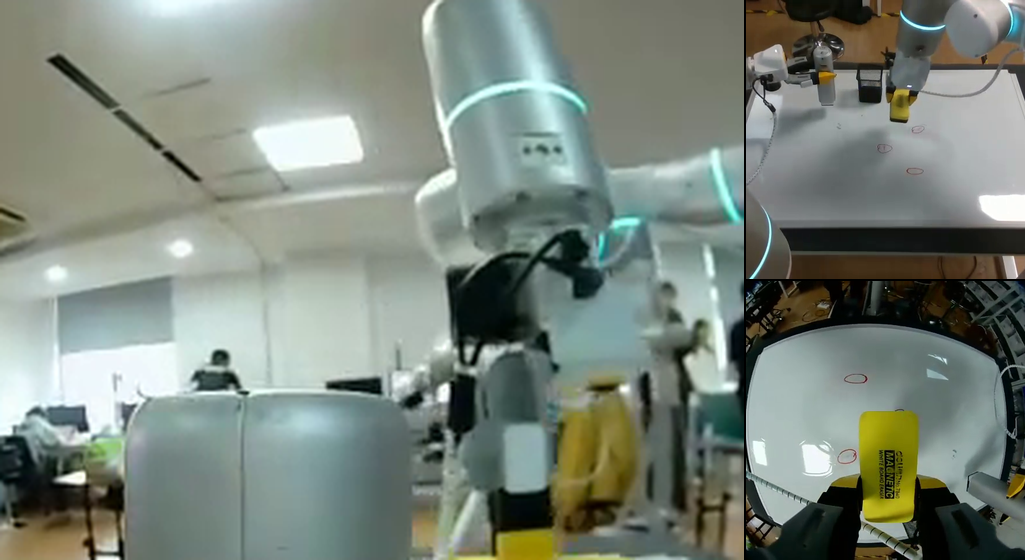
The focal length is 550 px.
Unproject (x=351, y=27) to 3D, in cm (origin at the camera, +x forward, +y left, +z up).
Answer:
(238.4, 5.1, 119.3)

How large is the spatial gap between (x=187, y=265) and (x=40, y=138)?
2.502 metres

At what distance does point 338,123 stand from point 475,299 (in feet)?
10.124

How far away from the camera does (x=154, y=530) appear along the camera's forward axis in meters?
0.068

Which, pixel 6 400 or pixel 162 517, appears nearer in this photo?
pixel 162 517

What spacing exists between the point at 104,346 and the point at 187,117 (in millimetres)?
3125

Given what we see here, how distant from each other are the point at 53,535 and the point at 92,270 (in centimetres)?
252.1

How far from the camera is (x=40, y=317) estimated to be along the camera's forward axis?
522.0cm

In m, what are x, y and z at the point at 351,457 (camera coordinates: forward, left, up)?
(0.074, 0.003, -0.025)

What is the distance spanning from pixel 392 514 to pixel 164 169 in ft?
12.460

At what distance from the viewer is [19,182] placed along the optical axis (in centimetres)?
314.4

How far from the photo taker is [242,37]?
92.10 inches

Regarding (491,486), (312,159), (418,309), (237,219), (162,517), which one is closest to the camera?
(162,517)

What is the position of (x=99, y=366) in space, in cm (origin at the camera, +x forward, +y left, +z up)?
(500.7, 273.0, -79.8)

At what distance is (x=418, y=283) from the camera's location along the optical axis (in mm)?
4992

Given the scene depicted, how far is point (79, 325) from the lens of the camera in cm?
512.5

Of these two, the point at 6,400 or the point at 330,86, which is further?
the point at 6,400

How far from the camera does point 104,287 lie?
17.104 ft

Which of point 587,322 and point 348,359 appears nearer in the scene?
point 587,322

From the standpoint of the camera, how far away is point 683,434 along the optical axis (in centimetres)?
205.1

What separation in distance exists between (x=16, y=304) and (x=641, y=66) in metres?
5.872

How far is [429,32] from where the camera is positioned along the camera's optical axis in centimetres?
37.8

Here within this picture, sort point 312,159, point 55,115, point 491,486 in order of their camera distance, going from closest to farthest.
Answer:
point 491,486
point 55,115
point 312,159
